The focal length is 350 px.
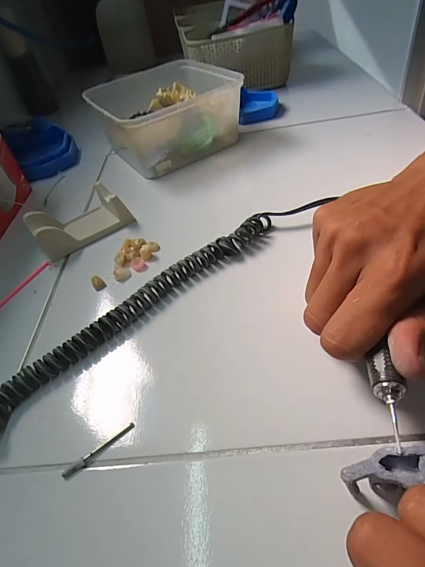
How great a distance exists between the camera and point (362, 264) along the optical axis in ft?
0.613

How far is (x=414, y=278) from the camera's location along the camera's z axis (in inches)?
6.79

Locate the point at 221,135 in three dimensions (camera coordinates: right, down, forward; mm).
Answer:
(11, -181, 429)

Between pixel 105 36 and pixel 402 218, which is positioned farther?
pixel 105 36

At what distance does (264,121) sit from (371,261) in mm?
365

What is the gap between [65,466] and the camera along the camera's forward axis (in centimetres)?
20.1

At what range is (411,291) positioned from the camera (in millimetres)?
175

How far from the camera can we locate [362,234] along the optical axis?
0.611ft

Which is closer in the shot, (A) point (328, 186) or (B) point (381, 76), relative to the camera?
(A) point (328, 186)

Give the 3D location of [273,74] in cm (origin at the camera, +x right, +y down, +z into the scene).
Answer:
(9.9, -33.8, 56.8)

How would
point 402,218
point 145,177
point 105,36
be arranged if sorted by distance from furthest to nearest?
point 105,36, point 145,177, point 402,218

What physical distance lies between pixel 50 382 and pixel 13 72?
589 millimetres

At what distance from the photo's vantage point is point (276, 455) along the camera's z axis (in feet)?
0.619

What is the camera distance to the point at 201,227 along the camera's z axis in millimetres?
460

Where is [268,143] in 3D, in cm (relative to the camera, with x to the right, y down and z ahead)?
(6.9, -17.5, 44.0)

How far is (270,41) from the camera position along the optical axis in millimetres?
513

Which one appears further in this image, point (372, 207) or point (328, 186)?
point (328, 186)

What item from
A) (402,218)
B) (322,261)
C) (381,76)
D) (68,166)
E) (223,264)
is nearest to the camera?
(402,218)

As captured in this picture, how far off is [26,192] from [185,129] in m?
0.207

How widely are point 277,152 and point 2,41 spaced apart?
47.7cm

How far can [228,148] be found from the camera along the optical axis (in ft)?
1.445

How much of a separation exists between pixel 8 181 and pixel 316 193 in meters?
0.357

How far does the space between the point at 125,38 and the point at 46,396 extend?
2.507 ft
